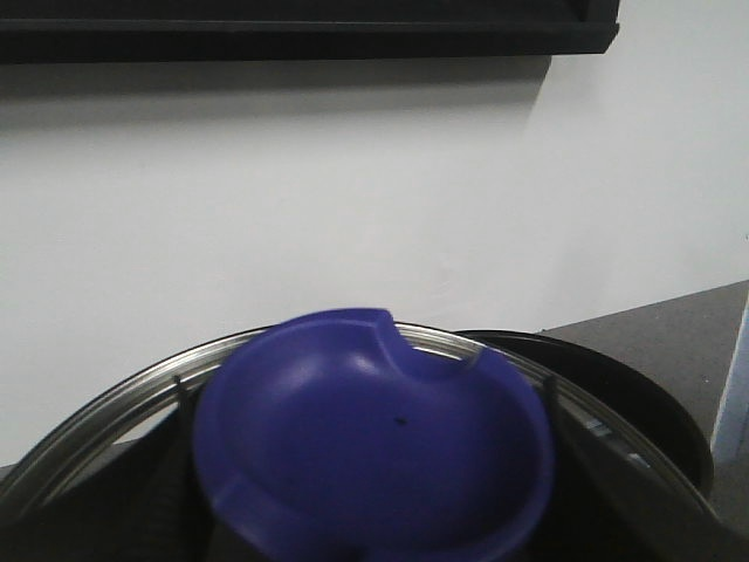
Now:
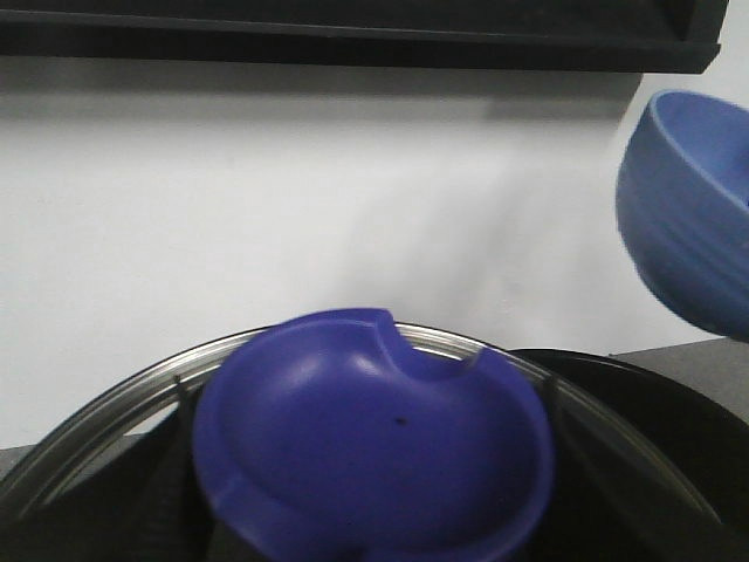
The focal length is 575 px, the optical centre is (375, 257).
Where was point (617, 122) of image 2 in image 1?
[531, 104]
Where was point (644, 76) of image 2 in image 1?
[552, 59]
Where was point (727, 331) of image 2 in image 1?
moved
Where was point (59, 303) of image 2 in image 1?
out of view
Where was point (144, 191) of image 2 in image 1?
[54, 201]
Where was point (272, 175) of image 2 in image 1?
[190, 176]
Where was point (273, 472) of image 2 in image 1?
on the gripper
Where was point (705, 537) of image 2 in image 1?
on the gripper
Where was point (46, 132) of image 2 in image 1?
out of view
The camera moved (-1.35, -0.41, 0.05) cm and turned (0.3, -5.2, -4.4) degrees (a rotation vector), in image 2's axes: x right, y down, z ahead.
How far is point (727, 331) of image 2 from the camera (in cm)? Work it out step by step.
In image 1: it moved, so can't triangulate
Estimated depth: about 24.7 cm
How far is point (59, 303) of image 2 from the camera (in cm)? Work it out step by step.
In image 1: out of view, so can't triangulate
Estimated depth: about 43.7 cm
